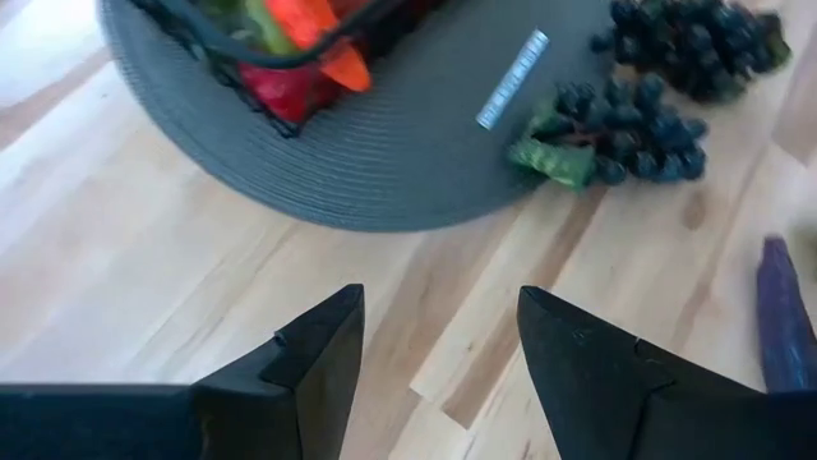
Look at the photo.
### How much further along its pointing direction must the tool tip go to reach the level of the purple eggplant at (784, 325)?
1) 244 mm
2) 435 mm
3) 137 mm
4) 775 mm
3

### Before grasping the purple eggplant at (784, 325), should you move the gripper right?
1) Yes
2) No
1

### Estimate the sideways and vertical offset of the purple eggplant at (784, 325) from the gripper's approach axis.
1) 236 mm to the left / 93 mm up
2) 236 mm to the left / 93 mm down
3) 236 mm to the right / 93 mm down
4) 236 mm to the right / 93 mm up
3

